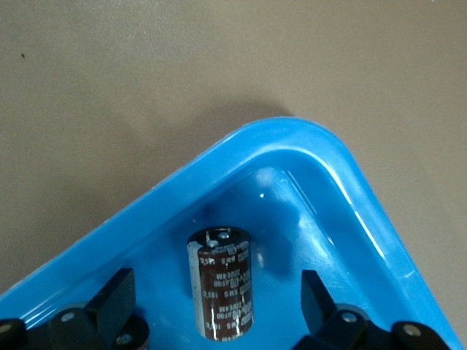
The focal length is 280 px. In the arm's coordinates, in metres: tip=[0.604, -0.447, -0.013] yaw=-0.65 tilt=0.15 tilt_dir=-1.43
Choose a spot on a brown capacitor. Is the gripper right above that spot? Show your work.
Brown capacitor: at (222, 292)
Going straight down, the gripper lands at: (218, 284)
Offset right in the image: about 0.001 m
Offset up in the image: about 0.018 m (measured in the arm's xy plane; from this camera angle, the point appears below the landing spot)
Image right, in the arm's axes = (cos(yaw), sin(yaw)) = (cos(-0.65), sin(-0.65)) = (0.796, -0.605)
Image up, in the arm's axes = (-sin(yaw), cos(yaw)) = (0.605, 0.796)
Move = offset right * image right + offset up * image up = 0.001 * (0.796, -0.605) + 0.018 * (0.605, 0.796) = (0.012, 0.014) m
Goal = tip + move = (0.604, -0.447) + (0.012, 0.014) = (0.616, -0.433) m
Distance to move = sqrt(0.012^2 + 0.014^2) = 0.018 m
Lined up (within 0.02 m)? 0.018 < 0.02, so yes
